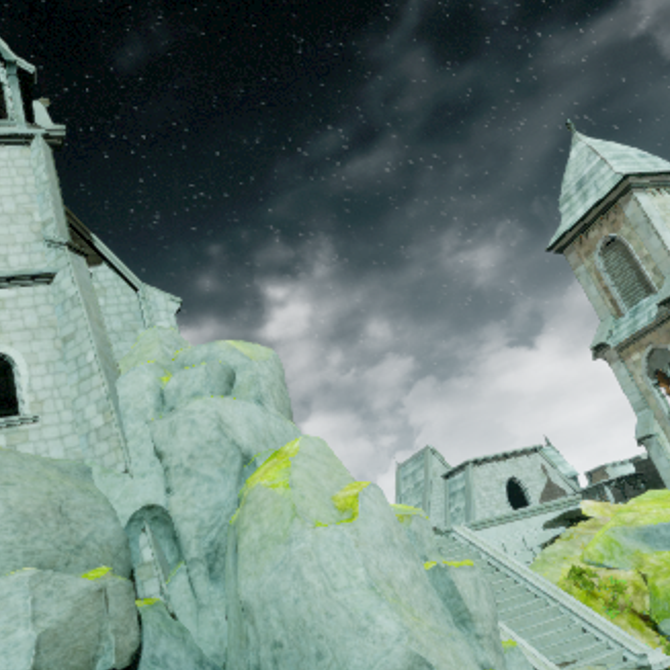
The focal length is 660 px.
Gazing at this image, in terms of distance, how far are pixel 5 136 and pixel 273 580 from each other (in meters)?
16.1

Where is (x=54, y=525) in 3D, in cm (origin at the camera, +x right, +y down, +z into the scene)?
(-559, 379, 1208)

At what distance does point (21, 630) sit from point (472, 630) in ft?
25.3

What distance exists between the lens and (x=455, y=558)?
21.4m

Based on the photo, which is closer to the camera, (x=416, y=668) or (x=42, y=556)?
(x=416, y=668)

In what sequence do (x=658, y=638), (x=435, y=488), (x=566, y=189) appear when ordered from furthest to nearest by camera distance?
(x=435, y=488), (x=566, y=189), (x=658, y=638)

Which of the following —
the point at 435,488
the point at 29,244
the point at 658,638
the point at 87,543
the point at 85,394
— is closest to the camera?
the point at 87,543

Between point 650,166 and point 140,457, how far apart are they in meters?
31.1

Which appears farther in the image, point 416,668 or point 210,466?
point 210,466

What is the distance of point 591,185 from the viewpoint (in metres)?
36.5

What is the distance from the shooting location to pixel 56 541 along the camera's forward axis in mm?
11902

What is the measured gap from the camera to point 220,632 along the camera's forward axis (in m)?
13.3

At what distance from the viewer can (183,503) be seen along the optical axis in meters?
13.9

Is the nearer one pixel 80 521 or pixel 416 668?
pixel 416 668

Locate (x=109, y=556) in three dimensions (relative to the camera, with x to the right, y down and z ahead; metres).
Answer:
(-4.83, 4.74, 13.13)

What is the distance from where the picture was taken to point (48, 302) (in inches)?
676

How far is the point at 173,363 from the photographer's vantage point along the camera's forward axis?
16912 mm

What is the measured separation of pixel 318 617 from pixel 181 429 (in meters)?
5.79

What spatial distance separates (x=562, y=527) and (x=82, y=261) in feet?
61.3

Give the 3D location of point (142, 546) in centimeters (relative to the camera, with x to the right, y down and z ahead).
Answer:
(-441, 482, 1413)

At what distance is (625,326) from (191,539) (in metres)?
26.8

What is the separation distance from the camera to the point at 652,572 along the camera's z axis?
20881mm

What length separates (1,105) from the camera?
23.3 meters
